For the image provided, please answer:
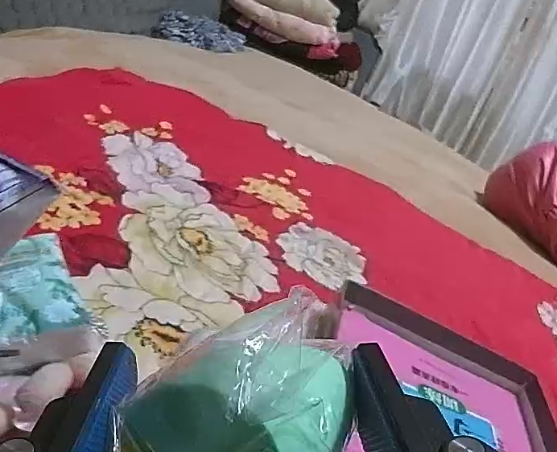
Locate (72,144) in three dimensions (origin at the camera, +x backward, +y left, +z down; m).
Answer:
(-0.488, 0.216, -0.087)

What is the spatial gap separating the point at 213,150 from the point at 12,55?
1.210 feet

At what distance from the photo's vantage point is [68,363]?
219 millimetres

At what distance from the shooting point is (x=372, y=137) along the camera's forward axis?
49.63 inches

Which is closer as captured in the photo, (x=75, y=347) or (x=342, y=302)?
(x=75, y=347)

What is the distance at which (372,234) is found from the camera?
633 millimetres

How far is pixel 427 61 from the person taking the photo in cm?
268.4

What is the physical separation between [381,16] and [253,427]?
9.339ft

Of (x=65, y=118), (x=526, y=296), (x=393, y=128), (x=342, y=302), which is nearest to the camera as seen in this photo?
(x=342, y=302)

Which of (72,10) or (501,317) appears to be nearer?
(501,317)

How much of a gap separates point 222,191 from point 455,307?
1.010 feet

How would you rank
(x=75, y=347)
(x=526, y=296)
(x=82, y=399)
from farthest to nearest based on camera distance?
(x=526, y=296) > (x=75, y=347) > (x=82, y=399)

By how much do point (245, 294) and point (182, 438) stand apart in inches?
12.20

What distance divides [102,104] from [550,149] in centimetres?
104.7

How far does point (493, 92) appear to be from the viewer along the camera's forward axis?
8.725 ft

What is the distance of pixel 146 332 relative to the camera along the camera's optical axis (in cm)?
30.3

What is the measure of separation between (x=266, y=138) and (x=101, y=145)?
30.8 centimetres

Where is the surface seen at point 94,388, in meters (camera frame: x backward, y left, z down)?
(-0.093, 0.037, 0.033)

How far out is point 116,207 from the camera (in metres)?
0.425

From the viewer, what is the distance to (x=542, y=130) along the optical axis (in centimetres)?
268.3

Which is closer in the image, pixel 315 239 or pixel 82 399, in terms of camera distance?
pixel 82 399

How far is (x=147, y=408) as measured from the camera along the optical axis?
92 millimetres

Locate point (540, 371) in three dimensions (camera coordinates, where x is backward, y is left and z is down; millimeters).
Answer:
(-511, -311, 170)
